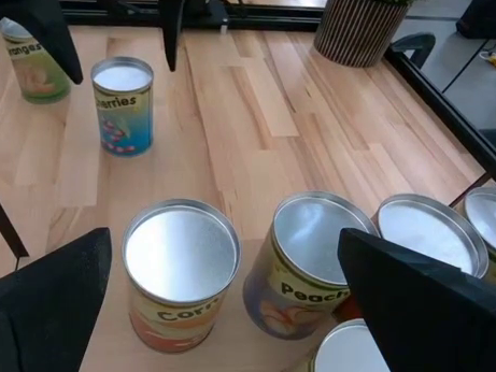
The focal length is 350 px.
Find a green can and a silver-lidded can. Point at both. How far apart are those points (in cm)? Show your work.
Green can: pixel (41, 75), depth ≈ 45.3 cm
Silver-lidded can: pixel (294, 286), depth ≈ 21.3 cm
Offset in the image plane ≈ 33.1 cm
Depth offset = 45.3 - 21.3 = 24.0 cm
Total distance = √(offset in the image plane² + depth offset²) = √(33.1² + 24.0²) = 40.9 cm
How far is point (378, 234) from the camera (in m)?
0.220
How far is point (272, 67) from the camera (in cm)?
60.5
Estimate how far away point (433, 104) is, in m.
0.569
